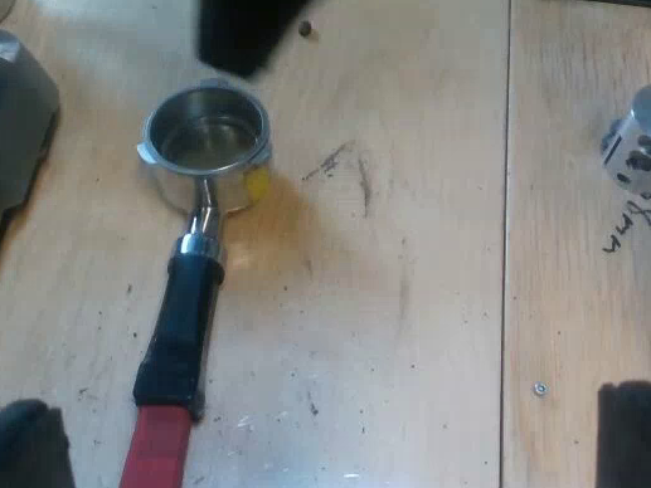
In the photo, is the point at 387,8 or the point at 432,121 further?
the point at 387,8

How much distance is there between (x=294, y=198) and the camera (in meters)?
0.39

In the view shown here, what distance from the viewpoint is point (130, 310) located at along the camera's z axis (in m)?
0.35

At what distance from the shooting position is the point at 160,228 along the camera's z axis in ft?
1.24

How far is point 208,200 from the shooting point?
0.36m

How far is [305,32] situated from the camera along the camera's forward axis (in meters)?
0.45

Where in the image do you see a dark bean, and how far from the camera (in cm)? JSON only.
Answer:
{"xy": [307, 29], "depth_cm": 44.6}

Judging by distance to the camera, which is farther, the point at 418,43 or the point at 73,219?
the point at 418,43

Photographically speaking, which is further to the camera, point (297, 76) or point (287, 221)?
point (297, 76)

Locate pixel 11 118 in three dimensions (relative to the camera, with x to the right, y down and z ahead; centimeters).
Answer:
(-14.6, -5.8, 35.7)

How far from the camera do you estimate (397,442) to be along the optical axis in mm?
326

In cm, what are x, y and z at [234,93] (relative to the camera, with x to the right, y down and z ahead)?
(-4.4, -7.3, 37.3)

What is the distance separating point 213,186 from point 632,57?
0.842 ft

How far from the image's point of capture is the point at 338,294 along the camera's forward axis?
0.36m

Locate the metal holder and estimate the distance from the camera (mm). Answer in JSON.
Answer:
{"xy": [205, 144], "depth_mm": 390}

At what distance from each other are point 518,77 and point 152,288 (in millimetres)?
234

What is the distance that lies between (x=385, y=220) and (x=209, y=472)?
0.15 metres

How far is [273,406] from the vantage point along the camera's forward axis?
33.2cm

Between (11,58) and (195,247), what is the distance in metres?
0.12
